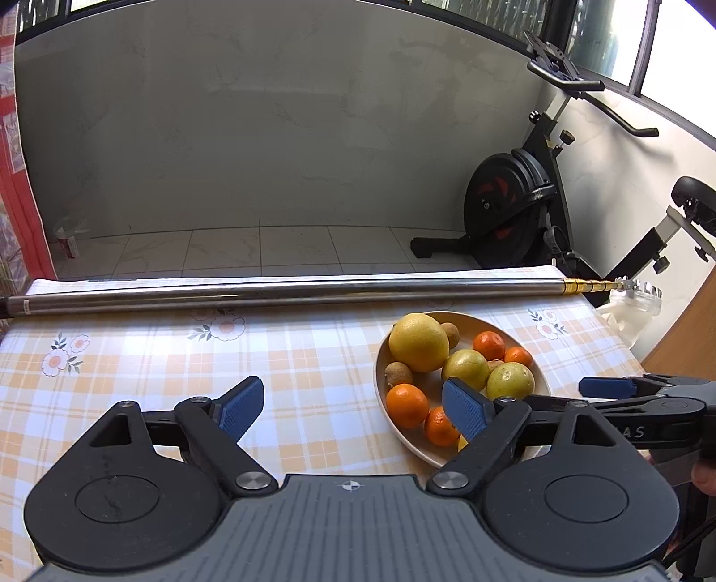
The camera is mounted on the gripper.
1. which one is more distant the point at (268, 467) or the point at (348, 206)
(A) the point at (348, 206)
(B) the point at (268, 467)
A
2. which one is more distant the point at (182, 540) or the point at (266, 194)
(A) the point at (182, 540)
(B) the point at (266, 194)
B
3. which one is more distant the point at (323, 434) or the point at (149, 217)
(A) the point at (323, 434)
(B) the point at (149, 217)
B
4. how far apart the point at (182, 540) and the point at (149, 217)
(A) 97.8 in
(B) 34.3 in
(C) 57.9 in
C
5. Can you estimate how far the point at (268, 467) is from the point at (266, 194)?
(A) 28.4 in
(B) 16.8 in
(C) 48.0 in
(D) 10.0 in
C
